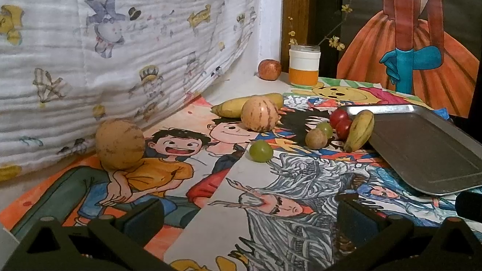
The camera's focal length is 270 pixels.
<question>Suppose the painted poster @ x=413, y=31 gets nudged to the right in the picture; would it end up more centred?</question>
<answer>no</answer>
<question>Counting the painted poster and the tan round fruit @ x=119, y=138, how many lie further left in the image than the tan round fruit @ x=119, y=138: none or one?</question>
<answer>none</answer>
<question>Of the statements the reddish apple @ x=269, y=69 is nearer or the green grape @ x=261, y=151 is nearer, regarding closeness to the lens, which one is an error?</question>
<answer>the reddish apple is nearer</answer>
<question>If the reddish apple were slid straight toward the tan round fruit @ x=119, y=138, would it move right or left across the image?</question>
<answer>left</answer>
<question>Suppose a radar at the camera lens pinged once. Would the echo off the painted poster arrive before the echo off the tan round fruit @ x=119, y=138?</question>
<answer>no</answer>
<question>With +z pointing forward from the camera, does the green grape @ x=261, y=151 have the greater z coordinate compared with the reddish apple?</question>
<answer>no</answer>
